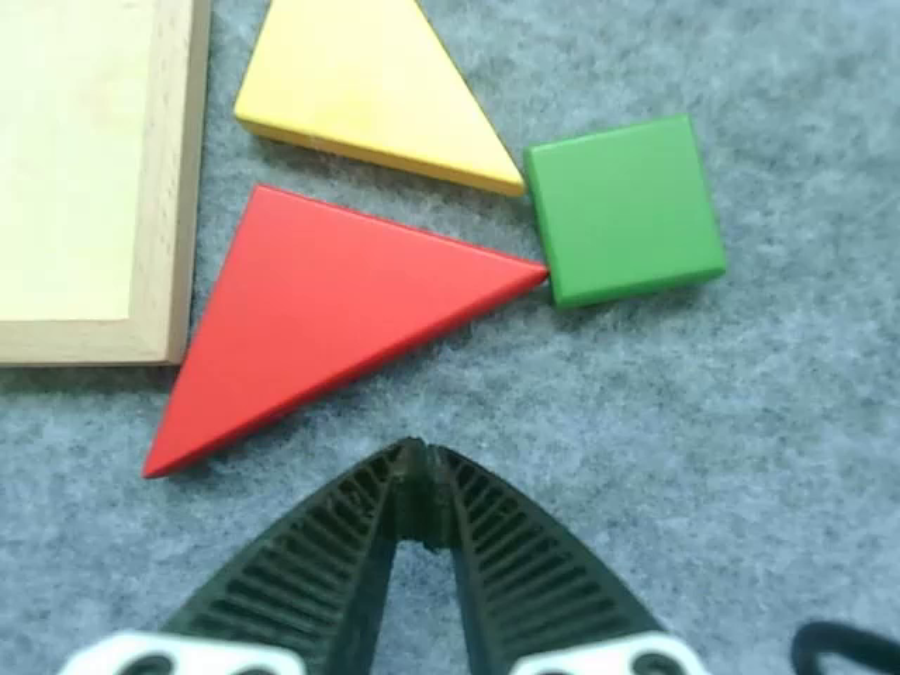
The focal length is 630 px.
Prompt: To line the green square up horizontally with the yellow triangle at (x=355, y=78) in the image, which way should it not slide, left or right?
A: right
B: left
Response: A

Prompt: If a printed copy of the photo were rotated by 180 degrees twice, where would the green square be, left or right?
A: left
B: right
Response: B

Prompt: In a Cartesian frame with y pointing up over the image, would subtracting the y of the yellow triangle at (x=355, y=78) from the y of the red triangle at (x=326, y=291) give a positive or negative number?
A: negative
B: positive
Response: A

